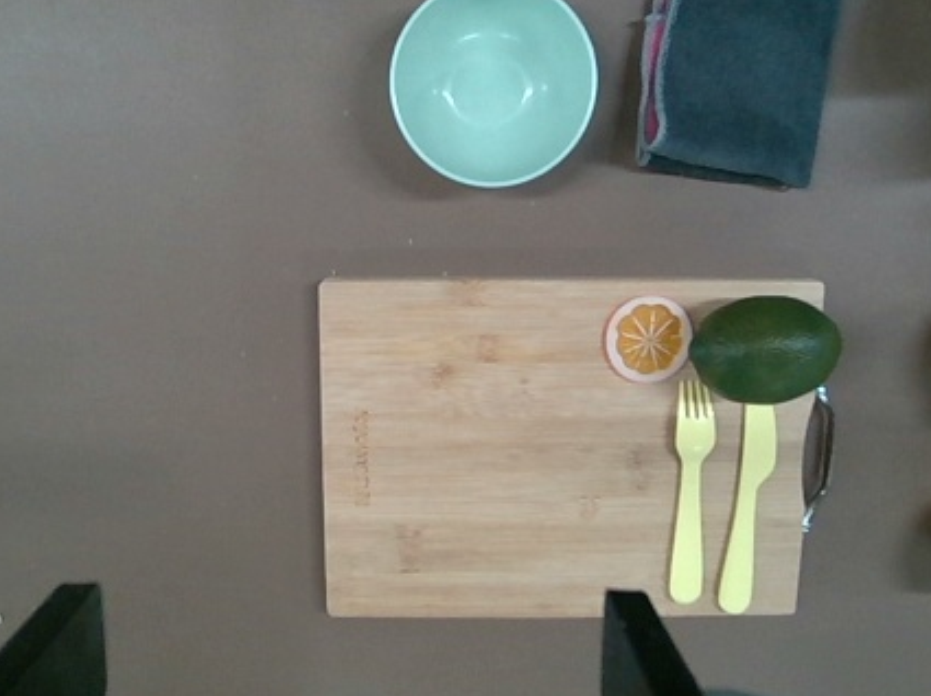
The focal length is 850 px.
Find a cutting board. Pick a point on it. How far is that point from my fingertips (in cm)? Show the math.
Where the fingertips would meet: pixel (361, 609), depth ~ 16.4 cm
Cutting board: pixel (502, 473), depth ~ 57.7 cm
Forward = object depth - fingertip depth = 57.7 - 16.4 = 41.3 cm
Right of the fingertips ~ 6.9 cm
Down from the fingertips ~ 5.8 cm
Distance = sqrt(forward**2 + right**2 + down**2) = sqrt(41.3**2 + 6.9**2 + 5.8**2) = 42.3 cm
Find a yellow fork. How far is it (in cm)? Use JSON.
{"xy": [697, 406], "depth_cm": 55.9}
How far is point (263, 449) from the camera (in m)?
0.588
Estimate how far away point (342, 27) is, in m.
0.540
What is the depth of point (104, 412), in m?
0.585
